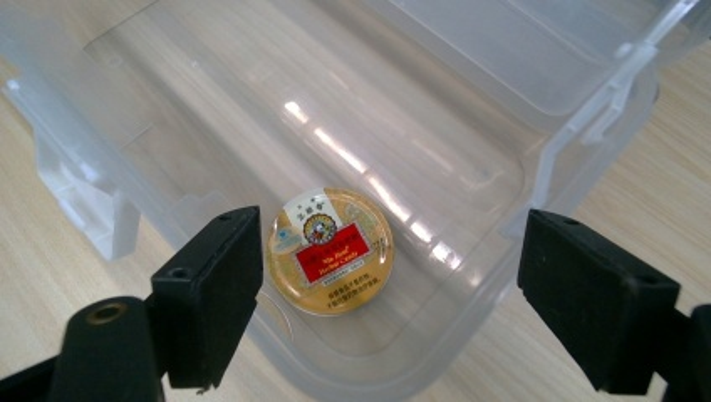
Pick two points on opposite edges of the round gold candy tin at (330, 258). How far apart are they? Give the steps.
True size ≈ 6.8 cm
Edge pixels: (330, 188), (330, 314)
Size in the image = 314 − 188 = 126 px
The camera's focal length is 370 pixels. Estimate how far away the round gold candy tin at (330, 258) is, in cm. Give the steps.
Depth = focal length × true size ÷ size in the image = 370 × 6.8 ÷ 126 = 20.0 cm
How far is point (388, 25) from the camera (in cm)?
28.4
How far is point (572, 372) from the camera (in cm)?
20.3
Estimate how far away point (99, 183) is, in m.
0.13
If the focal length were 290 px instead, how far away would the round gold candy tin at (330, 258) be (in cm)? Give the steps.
Depth = focal length × true size ÷ size in the image = 290 × 6.8 ÷ 126 = 15.7 cm
